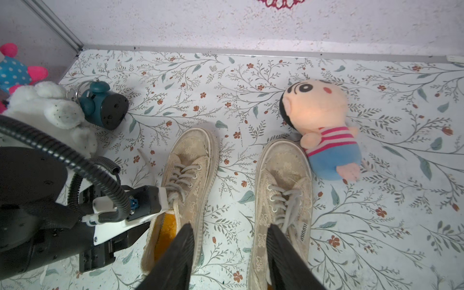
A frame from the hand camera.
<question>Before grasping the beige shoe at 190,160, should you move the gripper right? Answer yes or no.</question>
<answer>No</answer>
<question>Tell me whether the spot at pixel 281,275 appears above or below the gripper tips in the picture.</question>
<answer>Below</answer>
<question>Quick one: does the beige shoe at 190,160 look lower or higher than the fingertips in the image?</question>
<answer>Higher</answer>
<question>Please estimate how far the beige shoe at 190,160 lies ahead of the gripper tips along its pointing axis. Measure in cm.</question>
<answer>19 centimeters</answer>
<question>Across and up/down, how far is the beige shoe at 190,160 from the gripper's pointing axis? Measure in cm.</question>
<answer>Left 7 centimeters; down 7 centimeters</answer>
